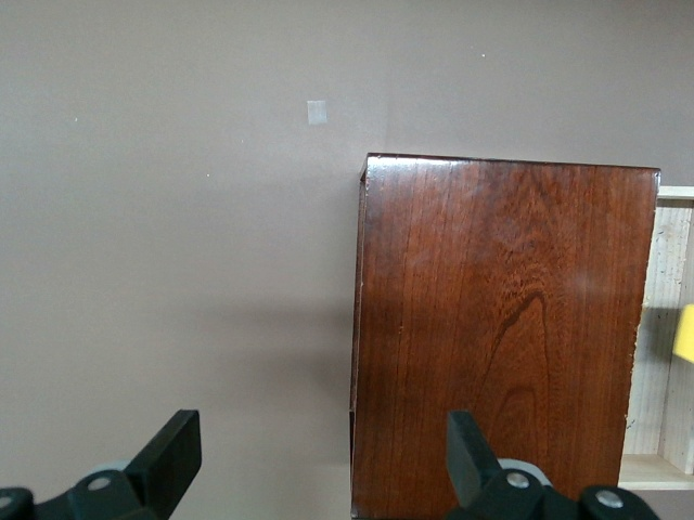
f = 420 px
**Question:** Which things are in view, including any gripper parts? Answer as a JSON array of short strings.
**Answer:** ["dark reddish-brown wooden box or cabinet", "pale wooden compartment", "yellow object", "two black gripper fingers", "small pale square on the grey surface"]

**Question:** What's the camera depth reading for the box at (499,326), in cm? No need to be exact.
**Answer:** About 38 cm from the camera.

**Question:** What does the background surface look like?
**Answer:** It is a plain, smooth grey surface with a few small specks.

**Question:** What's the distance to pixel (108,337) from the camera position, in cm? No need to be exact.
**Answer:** 58 cm.

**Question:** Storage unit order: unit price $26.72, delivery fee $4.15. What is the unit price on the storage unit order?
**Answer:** The unit price is $26.72.

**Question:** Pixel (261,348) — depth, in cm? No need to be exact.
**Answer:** I'd estimate 59 cm.

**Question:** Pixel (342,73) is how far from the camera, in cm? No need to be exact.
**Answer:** 54 cm from the camera.

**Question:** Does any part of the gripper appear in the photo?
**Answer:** Yes, its fingers do.

